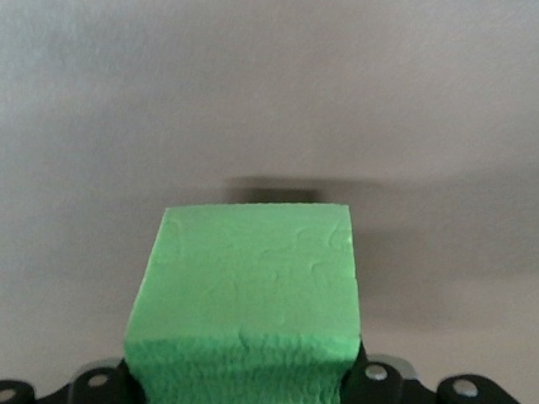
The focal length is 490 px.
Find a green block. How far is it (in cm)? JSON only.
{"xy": [242, 333], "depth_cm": 11.4}
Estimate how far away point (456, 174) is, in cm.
17.6
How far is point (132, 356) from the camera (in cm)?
11.3
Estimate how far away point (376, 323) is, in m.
0.201
